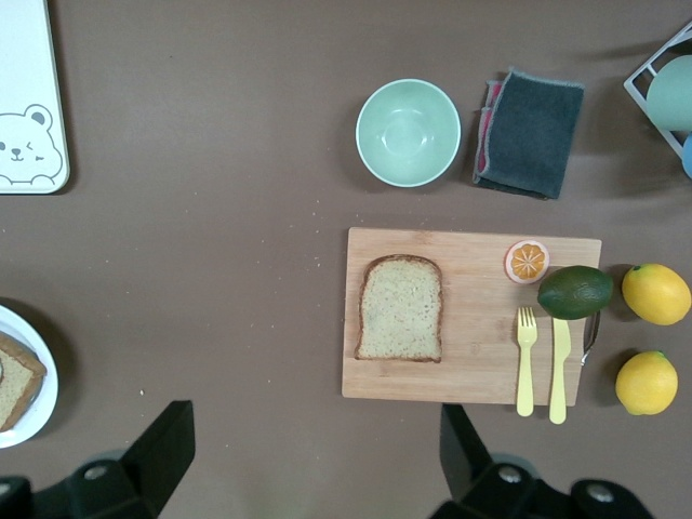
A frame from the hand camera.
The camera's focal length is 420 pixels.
Input: Which direction on screen, down or up, brings the avocado @ (573, 292) to the wooden cutting board @ (477, 372)?
Options: down | up
Output: down
Input: Is the orange slice @ (527, 258) too wide for the fingers, given they open to 2 cm?
Options: Yes | No
Output: Yes
Input: camera fixed. does the yellow fork @ (527, 330) move left or right to get centred horizontally?
Options: right | left
Output: left
Input: On the screen, to get to the wooden cutting board @ (477, 372), which vertical direction does the orange slice @ (527, 258) need to take?
Options: up | down
Output: down
